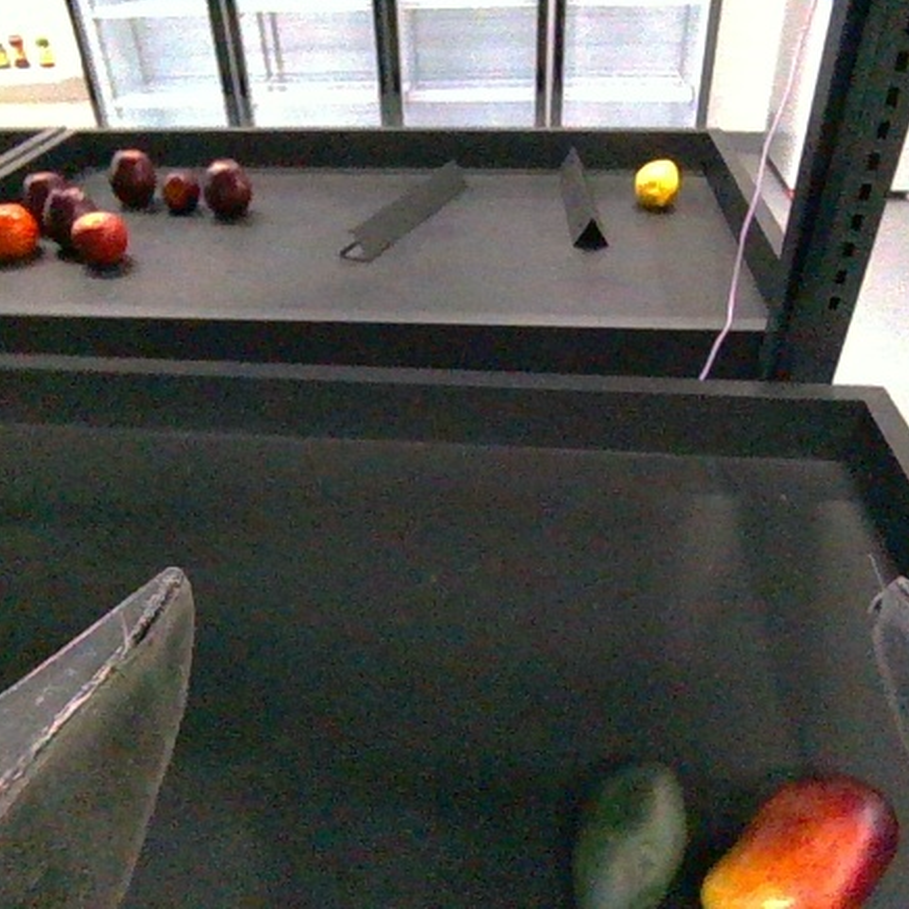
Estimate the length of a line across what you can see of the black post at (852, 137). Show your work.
Physical span ≈ 7.3 cm
Endpoints: (810, 124), (899, 152)
Apparent span = √((899 − 810)² + (152 − 124)²) = 93 px
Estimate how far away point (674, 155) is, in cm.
150.3
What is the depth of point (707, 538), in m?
0.697
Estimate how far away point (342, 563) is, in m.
0.675
